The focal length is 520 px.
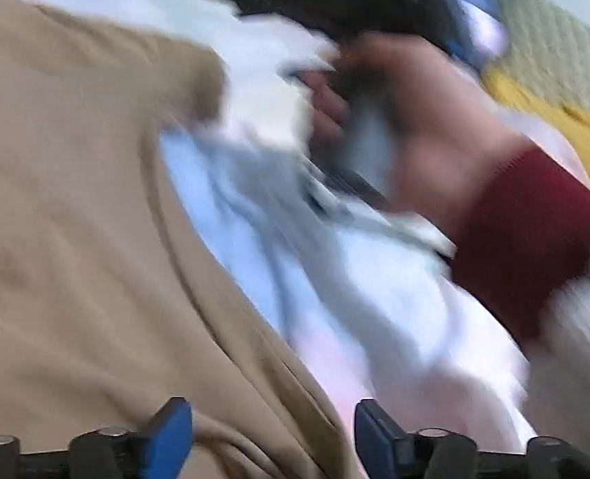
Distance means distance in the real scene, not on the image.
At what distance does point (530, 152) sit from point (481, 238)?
0.045 m

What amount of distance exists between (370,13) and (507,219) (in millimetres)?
160

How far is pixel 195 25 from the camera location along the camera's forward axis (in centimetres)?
47.3

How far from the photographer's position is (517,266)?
19.3 centimetres

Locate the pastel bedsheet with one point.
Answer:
[338,304]

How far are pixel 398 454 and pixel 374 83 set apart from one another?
19.3 cm

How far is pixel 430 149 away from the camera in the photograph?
228mm

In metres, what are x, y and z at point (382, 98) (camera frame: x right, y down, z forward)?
(0.043, -0.069, 0.244)

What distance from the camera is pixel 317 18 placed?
30.5 centimetres

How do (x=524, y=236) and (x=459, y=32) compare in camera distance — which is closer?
(x=524, y=236)

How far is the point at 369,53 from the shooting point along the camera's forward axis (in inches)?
9.92

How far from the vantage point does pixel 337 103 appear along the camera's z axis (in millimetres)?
260

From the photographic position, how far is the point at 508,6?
1497mm

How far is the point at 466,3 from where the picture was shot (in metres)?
0.260

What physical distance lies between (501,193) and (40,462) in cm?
18.9

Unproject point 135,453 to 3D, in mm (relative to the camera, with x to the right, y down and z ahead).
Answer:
(-32, 43, 95)
